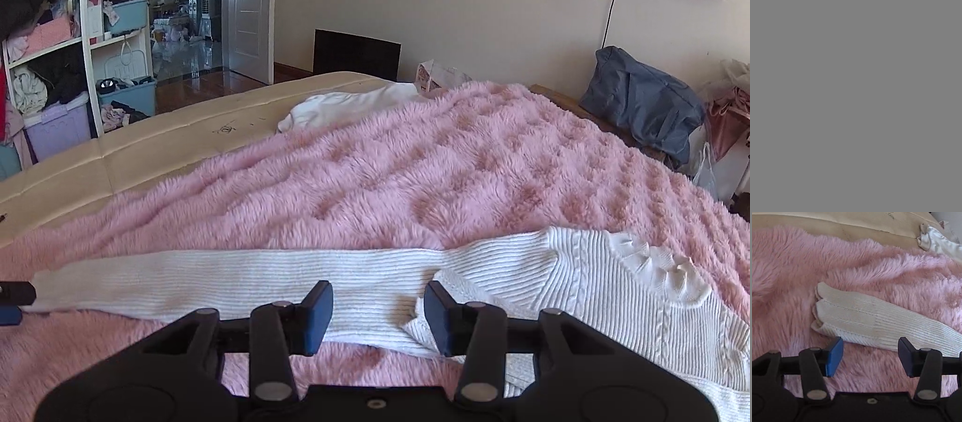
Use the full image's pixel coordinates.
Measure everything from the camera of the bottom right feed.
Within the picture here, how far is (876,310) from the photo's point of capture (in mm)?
226

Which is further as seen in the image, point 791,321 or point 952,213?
point 952,213

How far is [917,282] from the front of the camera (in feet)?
0.988

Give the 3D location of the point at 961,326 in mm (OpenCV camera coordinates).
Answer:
(188, 21, 304)

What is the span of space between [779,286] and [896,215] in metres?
0.543

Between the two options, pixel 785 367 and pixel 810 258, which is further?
pixel 810 258

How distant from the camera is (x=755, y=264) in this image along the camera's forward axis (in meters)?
0.163

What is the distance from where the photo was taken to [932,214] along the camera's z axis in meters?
1.638

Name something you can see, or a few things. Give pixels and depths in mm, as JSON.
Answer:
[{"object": "sleeve", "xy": [880, 325], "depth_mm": 215}]

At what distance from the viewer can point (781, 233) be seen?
0.662 ft

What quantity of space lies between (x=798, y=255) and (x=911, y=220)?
58.0 cm

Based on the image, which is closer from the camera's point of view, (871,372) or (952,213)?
(871,372)

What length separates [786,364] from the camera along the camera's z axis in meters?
0.095

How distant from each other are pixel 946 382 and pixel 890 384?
0.095 metres

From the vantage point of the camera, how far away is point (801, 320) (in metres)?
0.167

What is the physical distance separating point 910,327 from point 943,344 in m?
0.064

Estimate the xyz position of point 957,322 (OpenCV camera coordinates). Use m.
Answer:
(0.177, 0.014, 0.302)

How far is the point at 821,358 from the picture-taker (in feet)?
0.357
